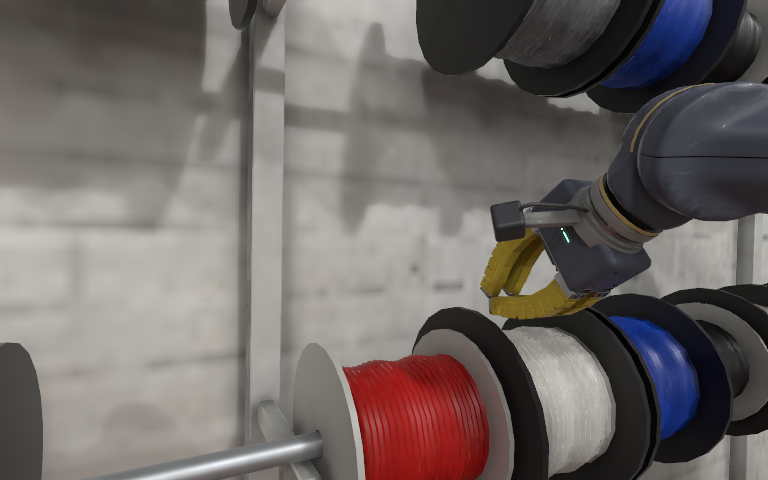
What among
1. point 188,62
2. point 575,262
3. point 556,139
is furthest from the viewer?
point 556,139

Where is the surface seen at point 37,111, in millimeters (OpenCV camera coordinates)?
(-388, -144, 480)

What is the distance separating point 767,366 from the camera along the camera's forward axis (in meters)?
0.660

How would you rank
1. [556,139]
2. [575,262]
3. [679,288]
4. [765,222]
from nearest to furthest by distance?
[575,262]
[556,139]
[679,288]
[765,222]

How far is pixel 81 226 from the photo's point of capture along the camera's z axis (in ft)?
1.643

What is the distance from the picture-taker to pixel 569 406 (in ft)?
1.552

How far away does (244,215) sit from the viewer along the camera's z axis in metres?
0.584

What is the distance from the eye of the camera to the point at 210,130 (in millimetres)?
561

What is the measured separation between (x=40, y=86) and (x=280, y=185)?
28.1cm

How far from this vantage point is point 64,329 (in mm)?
496

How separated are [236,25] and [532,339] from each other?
484mm

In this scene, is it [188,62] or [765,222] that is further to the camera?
[765,222]

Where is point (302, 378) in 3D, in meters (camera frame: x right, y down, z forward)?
(-0.092, 0.156, 0.483)

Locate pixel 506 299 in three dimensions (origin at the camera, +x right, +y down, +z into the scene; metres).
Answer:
(0.126, 0.061, 0.440)

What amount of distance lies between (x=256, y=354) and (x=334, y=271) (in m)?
0.163

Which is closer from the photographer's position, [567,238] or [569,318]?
[567,238]

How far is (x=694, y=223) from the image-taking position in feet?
3.540

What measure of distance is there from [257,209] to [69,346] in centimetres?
26.6

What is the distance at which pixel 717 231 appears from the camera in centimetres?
112.9

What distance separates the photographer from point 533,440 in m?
0.410

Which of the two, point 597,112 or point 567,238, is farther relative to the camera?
point 597,112

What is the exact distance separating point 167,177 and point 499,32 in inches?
16.91

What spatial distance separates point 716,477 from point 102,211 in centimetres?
155.3
